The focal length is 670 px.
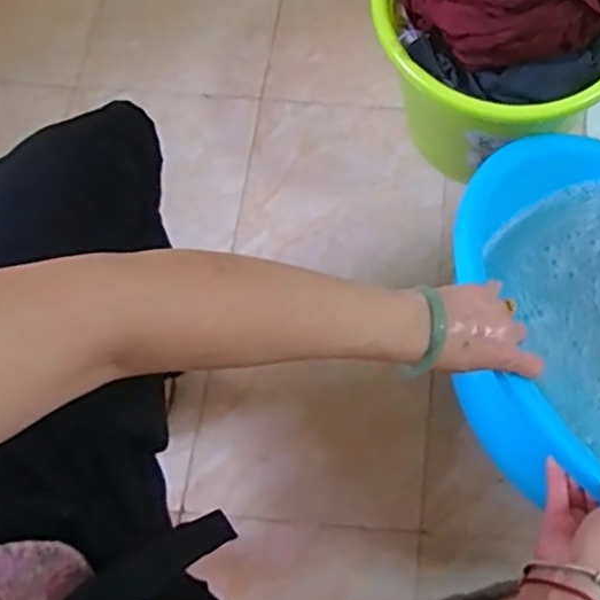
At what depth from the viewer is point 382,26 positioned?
2.335 ft

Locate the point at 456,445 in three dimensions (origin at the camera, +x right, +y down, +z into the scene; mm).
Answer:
(204, 183, 864)

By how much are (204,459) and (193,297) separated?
60.6 centimetres

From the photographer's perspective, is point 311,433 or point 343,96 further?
point 343,96

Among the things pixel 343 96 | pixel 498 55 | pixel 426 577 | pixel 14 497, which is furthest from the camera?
pixel 343 96

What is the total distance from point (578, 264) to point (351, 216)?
1.131 ft

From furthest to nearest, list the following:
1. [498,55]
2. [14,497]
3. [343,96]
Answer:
1. [343,96]
2. [498,55]
3. [14,497]

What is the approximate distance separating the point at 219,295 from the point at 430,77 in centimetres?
43.3

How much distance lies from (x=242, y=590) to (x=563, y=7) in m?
0.771

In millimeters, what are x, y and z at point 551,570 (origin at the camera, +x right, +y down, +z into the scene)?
(164, 173, 433)

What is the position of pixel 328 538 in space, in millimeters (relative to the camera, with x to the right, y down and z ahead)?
(44, 288, 882)

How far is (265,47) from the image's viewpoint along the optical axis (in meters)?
1.063

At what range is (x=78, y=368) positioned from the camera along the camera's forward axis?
0.337 m

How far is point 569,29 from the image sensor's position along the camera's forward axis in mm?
643

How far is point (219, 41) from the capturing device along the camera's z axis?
1.084 metres

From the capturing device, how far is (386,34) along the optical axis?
706 millimetres

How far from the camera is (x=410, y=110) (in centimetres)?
99.2

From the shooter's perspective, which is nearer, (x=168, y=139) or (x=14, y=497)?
(x=14, y=497)

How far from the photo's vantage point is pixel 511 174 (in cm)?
71.5

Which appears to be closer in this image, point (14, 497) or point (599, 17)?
point (14, 497)

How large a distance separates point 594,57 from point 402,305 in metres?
0.421

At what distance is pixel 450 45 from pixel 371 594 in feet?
2.128

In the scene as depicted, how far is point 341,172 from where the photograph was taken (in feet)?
3.276
